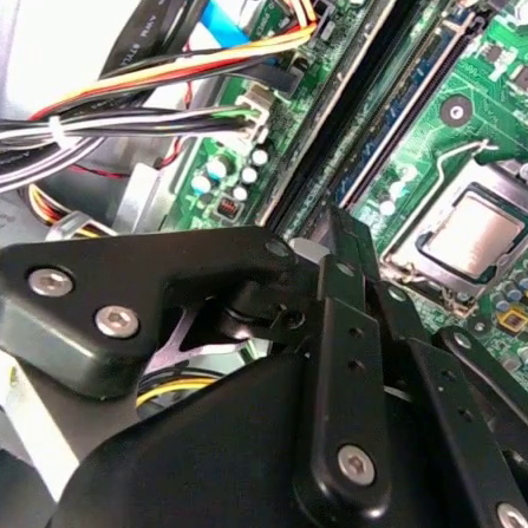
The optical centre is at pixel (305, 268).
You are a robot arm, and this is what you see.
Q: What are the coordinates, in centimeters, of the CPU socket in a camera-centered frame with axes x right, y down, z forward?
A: (6.8, -1.3, 19.9)
